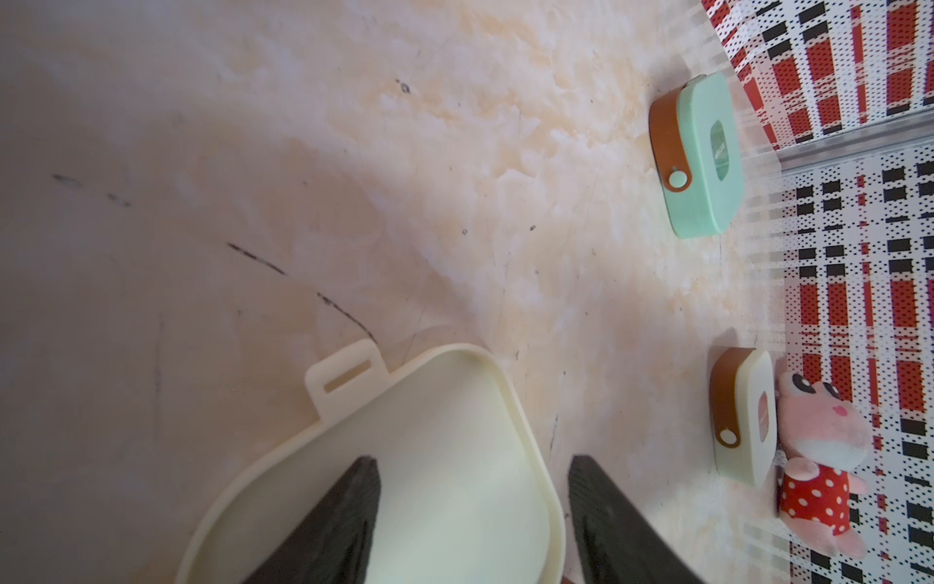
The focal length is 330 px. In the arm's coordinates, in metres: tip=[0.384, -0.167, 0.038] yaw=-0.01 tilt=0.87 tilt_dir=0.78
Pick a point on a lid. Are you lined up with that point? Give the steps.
Lid: at (444, 454)
Spot straight below the gripper: (429, 451)
Error right in the image ≈ 0.007 m
Error up in the image ≈ -0.003 m
Image right, in the arm's axes = (cos(yaw), sin(yaw)) = (cos(-0.01), sin(-0.01)) = (1.000, -0.010)
Image up, in the arm's axes = (-sin(yaw), cos(yaw)) = (0.010, 1.000)
Move = error right × image right + error up × image up = 0.007 × (1.000, -0.010) + (-0.003) × (0.010, 1.000) = (0.007, -0.003) m
New position = tip + move = (0.384, -0.167) + (0.007, -0.003) = (0.391, -0.170) m
Length of the move = √(0.007² + (-0.003)²) = 0.008 m
Lined up (within 0.02 m)? 0.008 < 0.02, so yes
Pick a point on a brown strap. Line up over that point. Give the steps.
Brown strap: at (665, 131)
Spot straight below the gripper: (429, 451)
Error right in the image ≈ 0.180 m
Error up in the image ≈ 0.165 m
Image right, in the arm's axes = (cos(yaw), sin(yaw)) = (cos(-0.01), sin(-0.01)) = (1.000, -0.010)
Image up, in the arm's axes = (-sin(yaw), cos(yaw)) = (0.010, 1.000)
Move = error right × image right + error up × image up = 0.180 × (1.000, -0.010) + 0.165 × (0.010, 1.000) = (0.182, 0.163) m
New position = tip + move = (0.384, -0.167) + (0.182, 0.163) = (0.566, -0.004) m
Length of the move = √(0.182² + 0.163²) = 0.244 m
Already lined up (within 0.02 m)? 0.244 ≥ 0.02, so no
